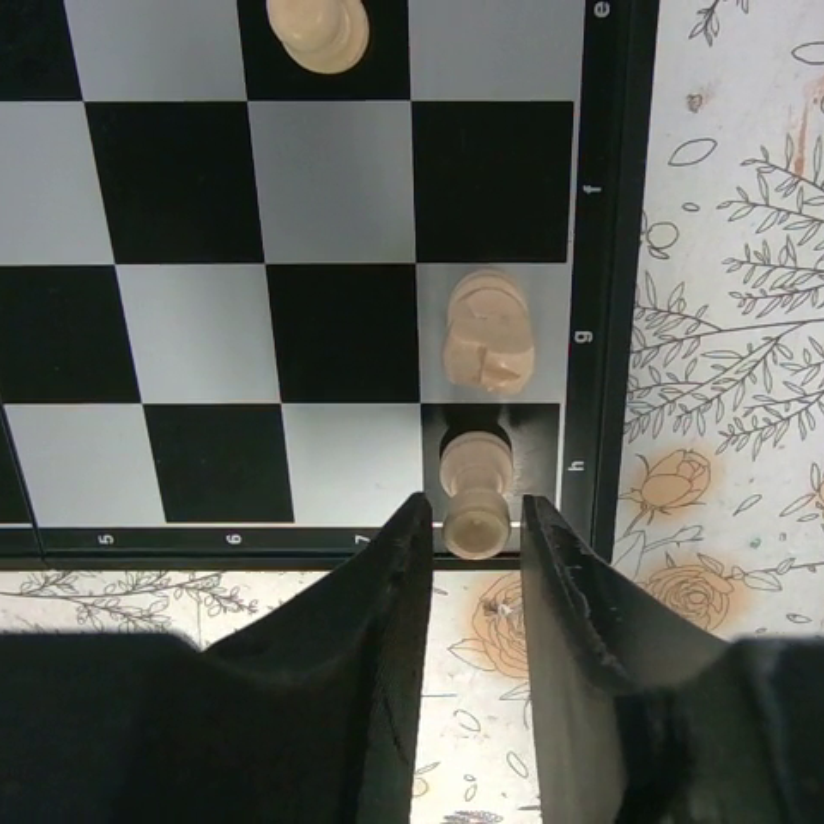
Looking at this photo, what's the depth of the board located at (119, 236)?
A. 6 inches B. 11 inches
A
The board located at (119, 236) left of the gripper?
A. Yes B. No
A
Checking: how far is the pawn located at (478, 467) from my camera right now?
A. 6 inches B. 13 inches C. 3 inches
A
